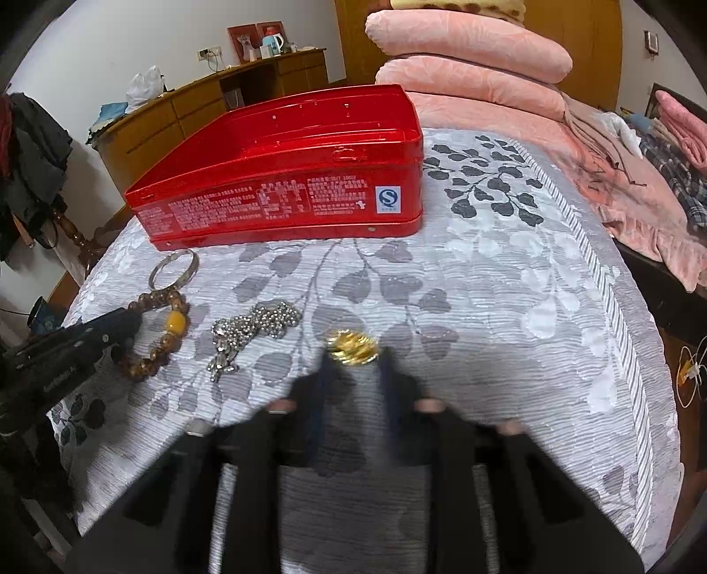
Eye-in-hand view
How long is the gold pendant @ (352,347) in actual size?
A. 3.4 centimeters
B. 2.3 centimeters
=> B.
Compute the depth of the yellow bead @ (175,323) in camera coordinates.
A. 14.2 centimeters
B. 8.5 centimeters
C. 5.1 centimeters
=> A.
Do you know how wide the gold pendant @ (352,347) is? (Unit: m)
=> 0.016 meters
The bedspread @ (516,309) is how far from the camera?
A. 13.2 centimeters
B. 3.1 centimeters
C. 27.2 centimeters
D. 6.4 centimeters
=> A.
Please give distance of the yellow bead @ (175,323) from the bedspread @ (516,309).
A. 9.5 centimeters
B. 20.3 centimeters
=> B.
